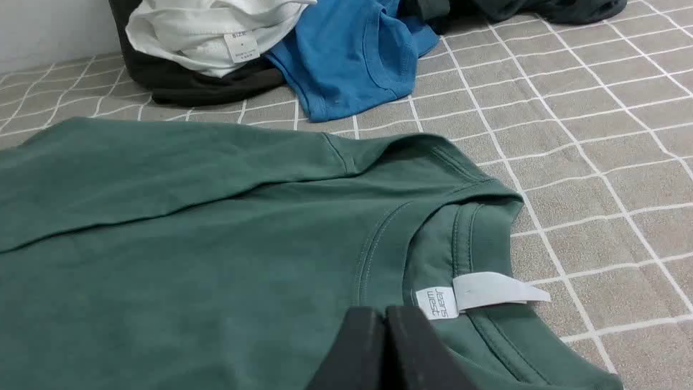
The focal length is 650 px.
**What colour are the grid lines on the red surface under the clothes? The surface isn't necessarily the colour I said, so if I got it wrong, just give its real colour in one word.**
Grey

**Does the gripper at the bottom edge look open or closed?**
It looks closed

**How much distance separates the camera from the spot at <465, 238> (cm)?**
36.0 cm.

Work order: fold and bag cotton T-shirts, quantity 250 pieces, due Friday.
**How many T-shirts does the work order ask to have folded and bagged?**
The work order asks for 250 pieces.

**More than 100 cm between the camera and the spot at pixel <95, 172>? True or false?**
False.

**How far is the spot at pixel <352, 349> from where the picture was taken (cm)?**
9.7 cm.

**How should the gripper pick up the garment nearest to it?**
Pinch a fold and lift gently

